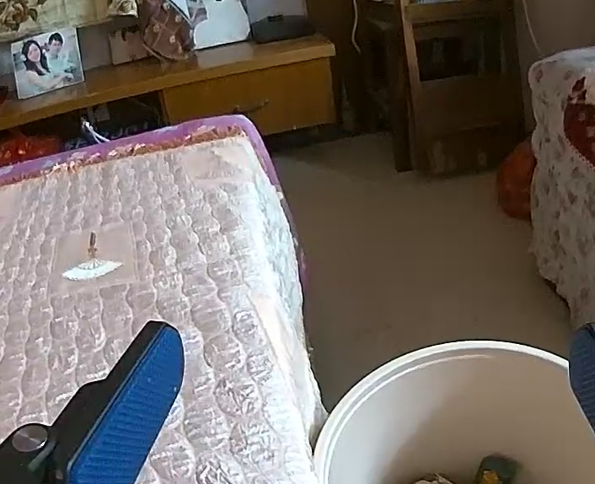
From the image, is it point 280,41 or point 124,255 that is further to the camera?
point 280,41

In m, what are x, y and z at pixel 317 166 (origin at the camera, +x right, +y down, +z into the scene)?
(0.065, -0.251, 1.727)

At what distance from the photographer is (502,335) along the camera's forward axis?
95.8 cm

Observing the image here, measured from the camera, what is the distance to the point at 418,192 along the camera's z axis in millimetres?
1474

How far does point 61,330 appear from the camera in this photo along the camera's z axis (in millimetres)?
446

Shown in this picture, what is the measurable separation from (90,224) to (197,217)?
14.7 centimetres

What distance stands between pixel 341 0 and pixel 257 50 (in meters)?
0.406

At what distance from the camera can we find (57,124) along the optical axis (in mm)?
1588

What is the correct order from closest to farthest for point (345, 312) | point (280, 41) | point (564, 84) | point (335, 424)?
point (335, 424), point (564, 84), point (345, 312), point (280, 41)

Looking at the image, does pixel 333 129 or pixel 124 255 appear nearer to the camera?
pixel 124 255

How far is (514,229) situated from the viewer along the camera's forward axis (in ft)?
4.062

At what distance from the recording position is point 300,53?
150.3 cm

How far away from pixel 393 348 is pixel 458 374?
20.92 inches

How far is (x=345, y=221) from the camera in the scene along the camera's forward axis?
4.660 ft

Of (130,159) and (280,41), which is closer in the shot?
(130,159)

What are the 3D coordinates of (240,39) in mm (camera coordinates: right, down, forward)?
(-211, -695, 1704)

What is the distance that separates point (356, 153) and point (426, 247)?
61.7 cm

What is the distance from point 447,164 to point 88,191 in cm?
109.6

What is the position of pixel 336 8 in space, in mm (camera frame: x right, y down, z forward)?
(126, -829, 1726)

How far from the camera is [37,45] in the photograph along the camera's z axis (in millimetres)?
1530

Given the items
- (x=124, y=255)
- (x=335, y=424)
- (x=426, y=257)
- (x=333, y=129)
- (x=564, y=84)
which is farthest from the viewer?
(x=333, y=129)

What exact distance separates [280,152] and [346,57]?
1.371 feet

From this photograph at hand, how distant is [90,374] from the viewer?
0.394 metres
